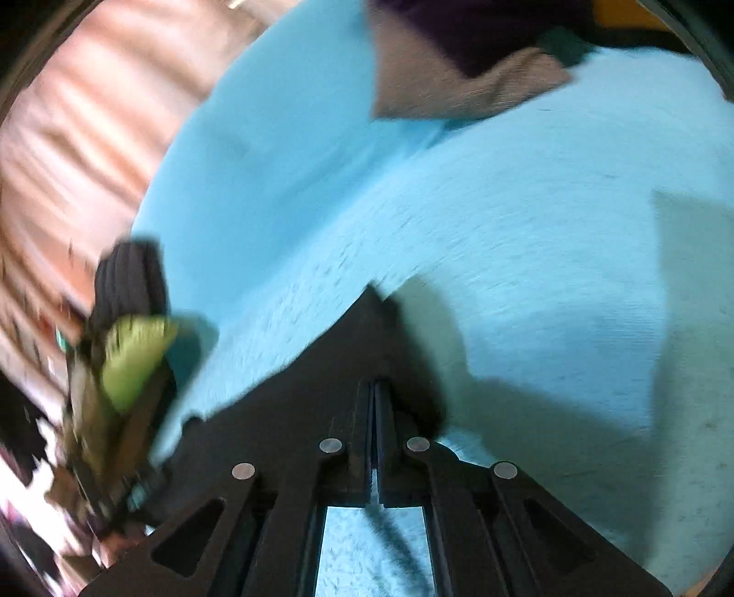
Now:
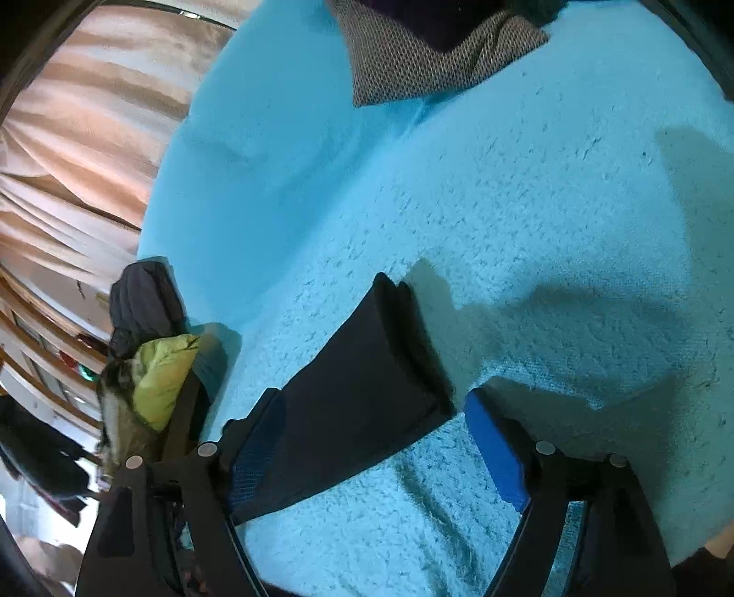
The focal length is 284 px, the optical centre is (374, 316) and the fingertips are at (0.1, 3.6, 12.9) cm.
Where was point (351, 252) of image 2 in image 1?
[342, 262]
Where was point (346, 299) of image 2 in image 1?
[329, 307]
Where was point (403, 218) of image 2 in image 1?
[400, 234]
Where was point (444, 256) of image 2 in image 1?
[439, 274]
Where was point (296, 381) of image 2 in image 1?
[266, 384]
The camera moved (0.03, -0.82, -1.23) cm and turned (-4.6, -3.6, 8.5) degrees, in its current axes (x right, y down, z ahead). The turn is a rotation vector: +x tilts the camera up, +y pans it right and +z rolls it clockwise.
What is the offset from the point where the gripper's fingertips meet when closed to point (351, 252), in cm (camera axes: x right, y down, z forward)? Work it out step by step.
In image 1: (342, 262)
Lens distortion: small
Corrected for the turn = (342, 262) rotated by (4.6, 3.6, -8.5) degrees = (350, 243)
Parallax in y = 243 - 252 = -9 px, too small to triangulate
Depth ≈ 35.8 cm
Right of the camera = (x - centre x) × depth / focal length = (351 - 374) × 35.8 / 284 = -2.9 cm
Down from the camera = (y - centre y) × depth / focal length = (252 - 316) × 35.8 / 284 = -8.1 cm
Offset = (right, down, depth) - fingertips = (-2.9, -8.1, 35.8) - (0.1, 3.6, 12.9) = (-3.0, -11.7, 22.9) cm
Between the fingers? no
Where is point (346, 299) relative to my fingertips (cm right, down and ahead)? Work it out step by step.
In image 1: (329, 307)
Lens distortion: small
Corrected for the turn = (329, 307) rotated by (4.6, 3.6, -8.5) degrees = (344, 290)
Parallax in y = 290 - 299 = -9 px, too small to triangulate
Depth ≈ 30.3 cm
Right of the camera = (x - centre x) × depth / focal length = (346 - 374) × 30.3 / 284 = -3.0 cm
Down from the camera = (y - centre y) × depth / focal length = (299 - 316) × 30.3 / 284 = -1.8 cm
Offset = (right, down, depth) - fingertips = (-3.0, -1.8, 30.3) - (0.1, 3.6, 12.9) = (-3.1, -5.4, 17.4) cm
Between the fingers? no
